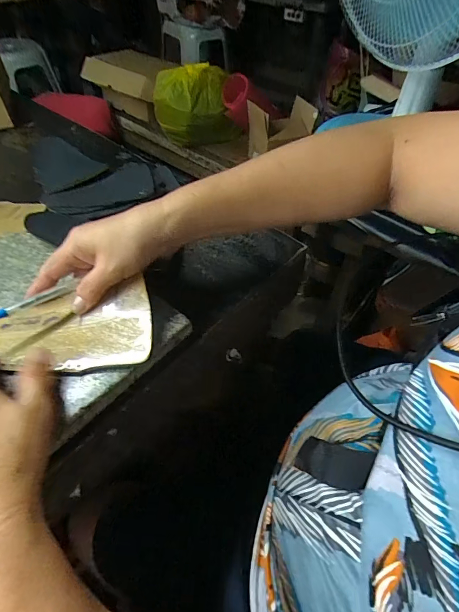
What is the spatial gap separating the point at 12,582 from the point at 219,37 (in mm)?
2476

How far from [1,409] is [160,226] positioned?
172 mm

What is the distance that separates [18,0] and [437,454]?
9.692ft

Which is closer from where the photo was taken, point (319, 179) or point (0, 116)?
point (319, 179)

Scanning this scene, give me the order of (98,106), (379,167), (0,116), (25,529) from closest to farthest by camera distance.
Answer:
(25,529) → (379,167) → (0,116) → (98,106)

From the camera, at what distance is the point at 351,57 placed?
168.5 cm

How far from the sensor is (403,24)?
18.95 inches

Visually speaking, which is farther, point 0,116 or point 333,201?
point 0,116

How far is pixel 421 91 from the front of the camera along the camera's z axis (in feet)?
2.153

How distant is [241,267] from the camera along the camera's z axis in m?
0.407

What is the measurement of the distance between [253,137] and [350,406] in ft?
3.050

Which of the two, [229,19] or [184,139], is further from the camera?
[229,19]

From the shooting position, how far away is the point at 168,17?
200.4 cm

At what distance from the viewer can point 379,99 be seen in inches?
33.60

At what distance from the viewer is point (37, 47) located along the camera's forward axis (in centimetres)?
176.9

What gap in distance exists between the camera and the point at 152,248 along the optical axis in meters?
0.307

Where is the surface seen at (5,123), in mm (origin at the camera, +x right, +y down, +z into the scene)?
(-393, -322, 630)

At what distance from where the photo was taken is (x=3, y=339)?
1.020ft

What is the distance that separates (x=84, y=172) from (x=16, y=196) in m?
0.097

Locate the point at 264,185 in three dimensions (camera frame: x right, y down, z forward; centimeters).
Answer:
(3.1, -10.6, 30.9)

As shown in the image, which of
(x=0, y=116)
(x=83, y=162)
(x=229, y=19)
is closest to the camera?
(x=83, y=162)

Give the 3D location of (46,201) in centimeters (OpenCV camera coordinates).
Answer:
(-24.1, -13.9, 47.3)

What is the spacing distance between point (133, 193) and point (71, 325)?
0.725ft
